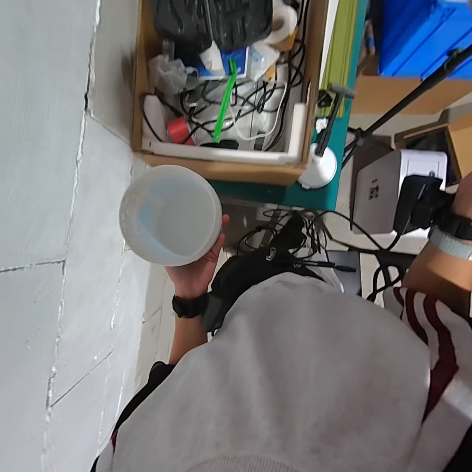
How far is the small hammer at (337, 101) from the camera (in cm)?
62.9
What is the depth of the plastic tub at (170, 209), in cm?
34.5
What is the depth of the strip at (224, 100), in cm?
50.5
